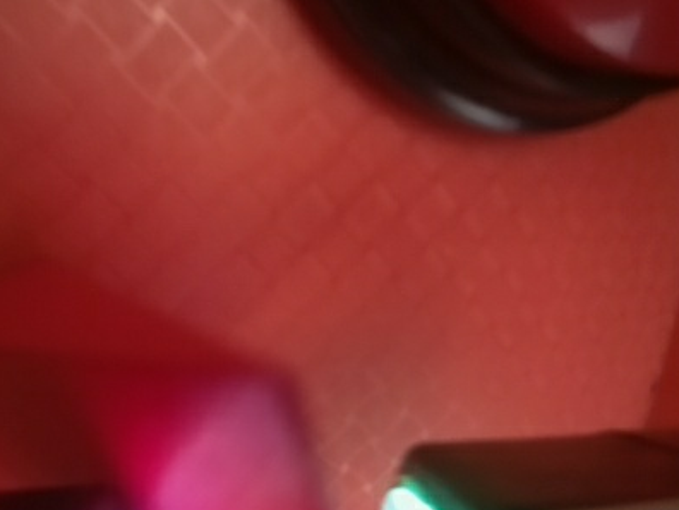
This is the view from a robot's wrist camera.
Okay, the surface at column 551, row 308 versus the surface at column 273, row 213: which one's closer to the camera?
The surface at column 273, row 213
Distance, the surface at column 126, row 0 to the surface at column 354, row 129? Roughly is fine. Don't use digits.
Four centimetres
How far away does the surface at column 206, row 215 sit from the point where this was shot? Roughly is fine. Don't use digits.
Eight centimetres
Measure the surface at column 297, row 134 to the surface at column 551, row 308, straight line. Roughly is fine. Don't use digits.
Six centimetres
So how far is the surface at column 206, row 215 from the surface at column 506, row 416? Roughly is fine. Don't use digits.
Seven centimetres
